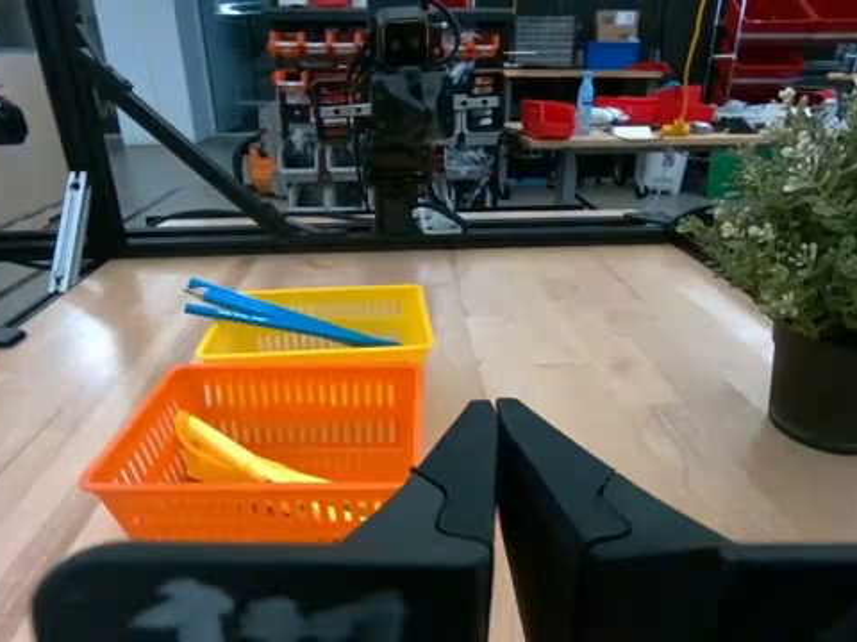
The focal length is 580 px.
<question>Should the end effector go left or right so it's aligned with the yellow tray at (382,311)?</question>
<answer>left</answer>
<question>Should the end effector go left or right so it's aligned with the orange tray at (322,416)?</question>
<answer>left</answer>
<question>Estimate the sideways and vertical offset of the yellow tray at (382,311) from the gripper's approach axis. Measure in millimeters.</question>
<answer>left by 53mm and down by 96mm</answer>
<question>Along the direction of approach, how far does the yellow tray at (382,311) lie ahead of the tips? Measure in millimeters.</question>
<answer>about 338mm</answer>
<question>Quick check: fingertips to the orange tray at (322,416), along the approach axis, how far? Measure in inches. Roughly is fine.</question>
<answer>about 9in</answer>
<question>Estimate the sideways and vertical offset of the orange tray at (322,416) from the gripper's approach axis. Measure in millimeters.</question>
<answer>left by 81mm and down by 122mm</answer>
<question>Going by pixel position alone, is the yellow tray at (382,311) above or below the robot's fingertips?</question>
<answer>above</answer>
